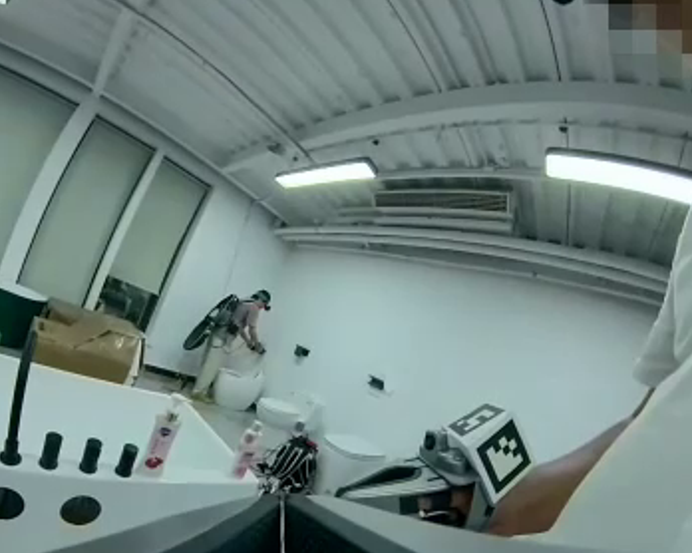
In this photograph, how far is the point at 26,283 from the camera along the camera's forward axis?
2.066m

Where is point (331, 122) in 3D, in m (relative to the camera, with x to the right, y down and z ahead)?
(-0.088, -1.286, 2.500)

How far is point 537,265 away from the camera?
2.633 meters

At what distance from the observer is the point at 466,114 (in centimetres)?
183.6

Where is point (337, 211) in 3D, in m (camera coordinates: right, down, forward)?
(-0.101, -0.809, 3.855)

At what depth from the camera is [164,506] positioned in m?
0.570

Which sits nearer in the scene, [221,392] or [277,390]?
[221,392]

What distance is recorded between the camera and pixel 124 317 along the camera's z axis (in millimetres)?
2871

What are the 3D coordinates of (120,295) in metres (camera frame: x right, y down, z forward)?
(-2.544, 0.095, 2.843)

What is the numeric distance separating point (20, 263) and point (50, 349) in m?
1.605

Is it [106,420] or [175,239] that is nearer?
[106,420]

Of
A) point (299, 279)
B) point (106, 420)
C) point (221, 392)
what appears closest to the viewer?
point (106, 420)

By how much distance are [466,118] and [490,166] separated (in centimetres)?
58.3

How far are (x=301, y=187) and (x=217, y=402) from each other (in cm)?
277.1

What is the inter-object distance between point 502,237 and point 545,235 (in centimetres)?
52.8

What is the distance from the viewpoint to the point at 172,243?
11.033 feet

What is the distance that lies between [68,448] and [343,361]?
117.84 inches

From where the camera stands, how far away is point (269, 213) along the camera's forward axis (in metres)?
4.478

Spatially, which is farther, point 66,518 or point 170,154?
point 170,154

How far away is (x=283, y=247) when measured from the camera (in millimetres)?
4720

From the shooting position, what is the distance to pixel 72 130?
234.5cm

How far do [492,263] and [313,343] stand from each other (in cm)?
220.2

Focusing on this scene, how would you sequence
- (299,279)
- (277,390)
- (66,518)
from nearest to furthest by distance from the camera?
(66,518) → (277,390) → (299,279)
